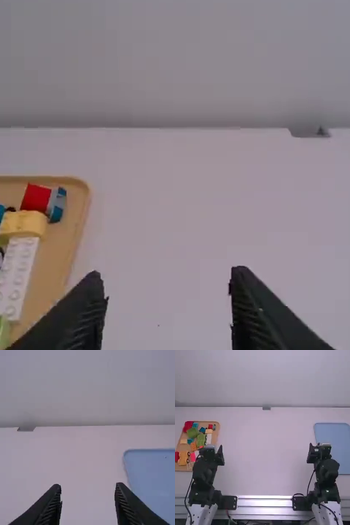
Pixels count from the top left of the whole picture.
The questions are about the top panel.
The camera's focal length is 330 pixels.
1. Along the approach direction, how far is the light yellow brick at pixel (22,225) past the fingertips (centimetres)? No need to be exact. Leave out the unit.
23
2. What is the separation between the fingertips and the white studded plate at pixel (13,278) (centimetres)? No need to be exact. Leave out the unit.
29
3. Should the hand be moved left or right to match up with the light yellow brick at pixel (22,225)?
left
